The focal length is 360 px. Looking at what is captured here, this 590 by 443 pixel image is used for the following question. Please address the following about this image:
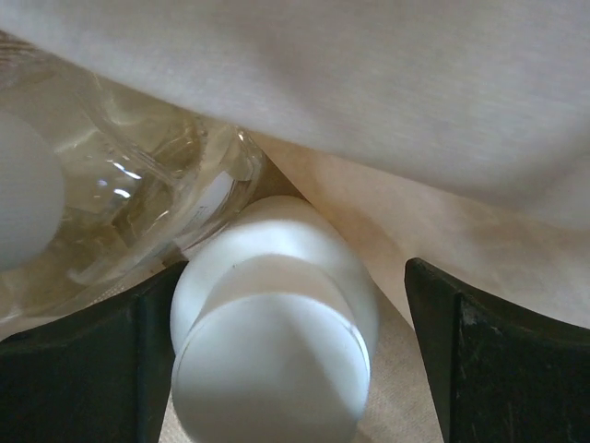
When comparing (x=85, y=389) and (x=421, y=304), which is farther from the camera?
(x=421, y=304)

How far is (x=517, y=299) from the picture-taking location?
5.94 inches

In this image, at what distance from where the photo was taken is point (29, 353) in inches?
2.35

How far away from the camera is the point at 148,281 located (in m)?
0.115

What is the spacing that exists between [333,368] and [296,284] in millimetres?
21

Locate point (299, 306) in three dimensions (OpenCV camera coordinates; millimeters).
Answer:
(0, 18, 83)

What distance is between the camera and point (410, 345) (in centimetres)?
25.0

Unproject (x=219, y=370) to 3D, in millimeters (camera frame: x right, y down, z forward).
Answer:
(-19, 33, 83)

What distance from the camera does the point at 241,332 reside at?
0.272ft

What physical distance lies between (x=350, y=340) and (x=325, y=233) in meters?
0.049

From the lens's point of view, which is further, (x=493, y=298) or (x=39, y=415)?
(x=493, y=298)

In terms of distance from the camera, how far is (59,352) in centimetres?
6.7

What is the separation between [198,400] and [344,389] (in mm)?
34

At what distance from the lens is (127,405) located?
92 mm

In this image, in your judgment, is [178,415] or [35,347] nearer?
[35,347]

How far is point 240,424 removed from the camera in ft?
0.276
